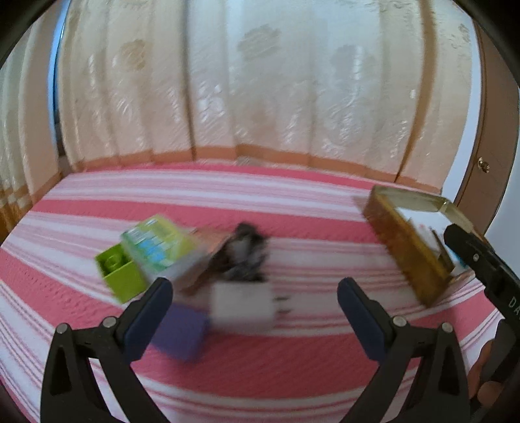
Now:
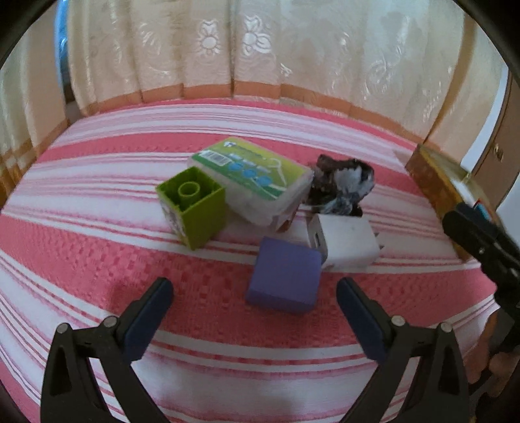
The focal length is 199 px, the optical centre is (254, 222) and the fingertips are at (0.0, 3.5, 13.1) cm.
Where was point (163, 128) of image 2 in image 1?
[127, 196]
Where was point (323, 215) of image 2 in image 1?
[220, 283]
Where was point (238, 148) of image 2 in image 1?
[156, 225]
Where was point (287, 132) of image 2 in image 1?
[230, 196]
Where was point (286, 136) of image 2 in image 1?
[228, 200]
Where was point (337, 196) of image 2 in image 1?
[233, 265]
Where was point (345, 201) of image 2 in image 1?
[239, 270]
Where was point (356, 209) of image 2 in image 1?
[256, 275]
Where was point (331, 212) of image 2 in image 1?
[230, 279]
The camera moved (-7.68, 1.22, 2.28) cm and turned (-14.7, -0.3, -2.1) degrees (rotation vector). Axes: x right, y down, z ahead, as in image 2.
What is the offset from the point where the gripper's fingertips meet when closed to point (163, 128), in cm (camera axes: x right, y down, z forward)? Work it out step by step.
Same point in image 1: (127, 196)
Lens distortion: too large to triangulate
Estimated depth ≈ 24.1 cm
Right of the camera ≈ -13.0 cm
Down from the camera ≈ -13.4 cm
Offset = (right, down, depth) - fingertips = (-13.0, -13.4, 24.1) - (0.0, 3.5, 13.1) = (-13.0, -16.9, 11.0) cm
Would closing now pinch that exact spot? no
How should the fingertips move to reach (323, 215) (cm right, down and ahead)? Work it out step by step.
Same point in image 1: (220, 283)
Lens distortion: small
Corrected for the turn = (220, 283) rotated by (14.7, 0.3, 2.1) degrees = (221, 229)
Disparity in x = 221 - 323 = -102 px
Pixels from centre = 221 - 254 = -33 px
Depth = (focal length * move right - pixels from centre * move ahead) / disparity = (199 * (-7.68) - (-33) * 2.28) / (-102) = (-1528.32 - (-75.24)) / (-102) = -1453.08 / (-102) = 14.2 cm
Right of the camera ≈ 5.2 cm
Down from the camera ≈ -0.5 cm
Offset = (right, down, depth) - fingertips = (5.2, -0.5, 14.2) - (0.0, 3.5, 13.1) = (5.2, -4.0, 1.1) cm
Would closing now pinch that exact spot? no
